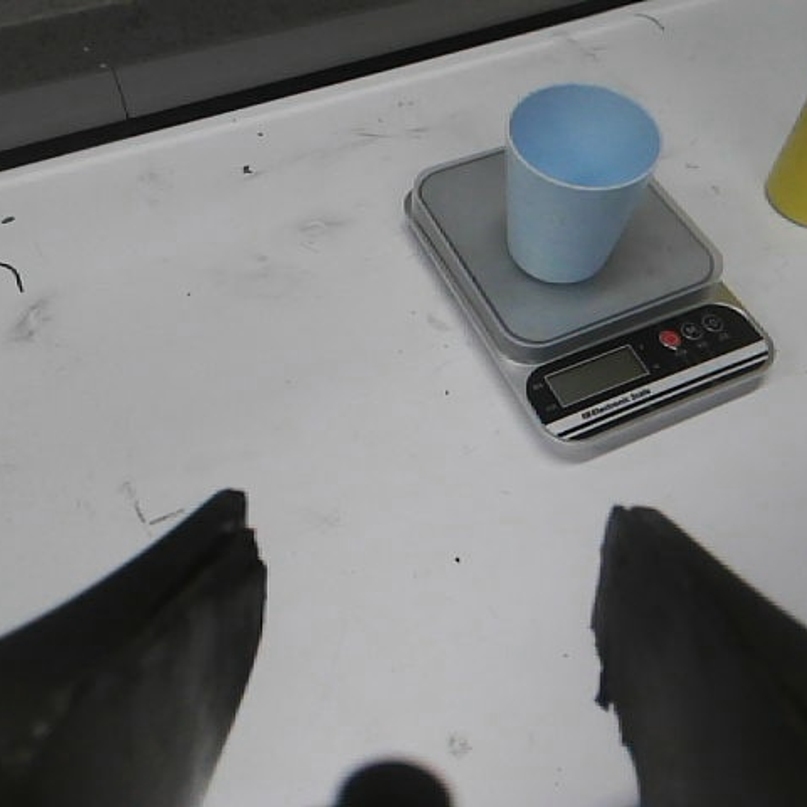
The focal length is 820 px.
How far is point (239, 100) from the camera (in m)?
0.589
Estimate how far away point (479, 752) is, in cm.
34.9
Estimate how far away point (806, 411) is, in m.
0.459
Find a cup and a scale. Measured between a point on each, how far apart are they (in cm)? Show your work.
Cup: pixel (582, 142), depth ≈ 43.9 cm
Scale: pixel (611, 357), depth ≈ 44.6 cm
Difference across the image ≈ 11.5 cm
Depth difference = 44.6 - 43.9 = 0.7 cm
Distance = √(difference across the image² + depth difference²) = √(11.5² + 0.7²) = 11.5 cm
